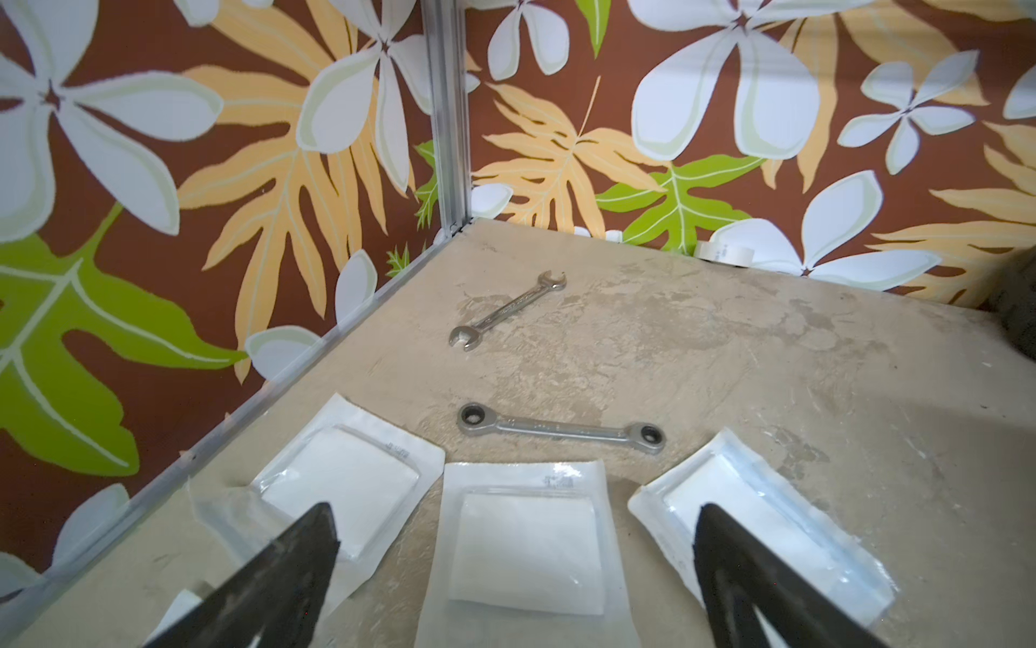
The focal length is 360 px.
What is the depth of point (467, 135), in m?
0.512
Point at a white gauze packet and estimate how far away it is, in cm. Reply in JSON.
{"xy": [526, 584], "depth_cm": 17.6}
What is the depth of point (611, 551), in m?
0.189
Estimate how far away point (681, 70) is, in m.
0.394
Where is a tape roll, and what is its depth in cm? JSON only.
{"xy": [717, 252], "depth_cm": 42.2}
